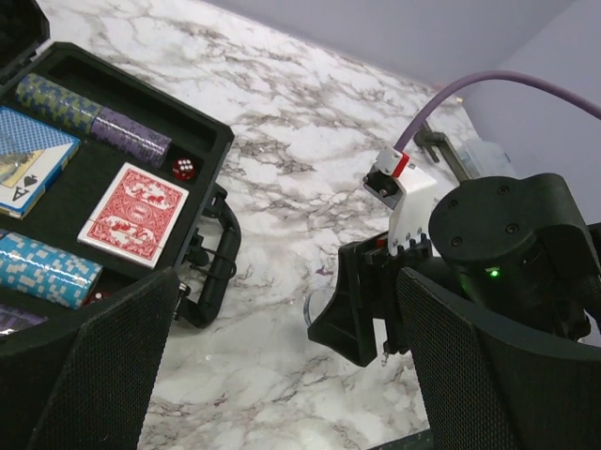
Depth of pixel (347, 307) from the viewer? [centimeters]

31.0 cm.

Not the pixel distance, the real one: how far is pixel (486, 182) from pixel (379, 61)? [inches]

29.0 in.

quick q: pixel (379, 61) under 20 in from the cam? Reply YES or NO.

NO.

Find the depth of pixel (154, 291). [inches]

5.0 in.

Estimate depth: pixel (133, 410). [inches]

4.4 in.

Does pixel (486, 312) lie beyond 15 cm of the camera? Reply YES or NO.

NO.

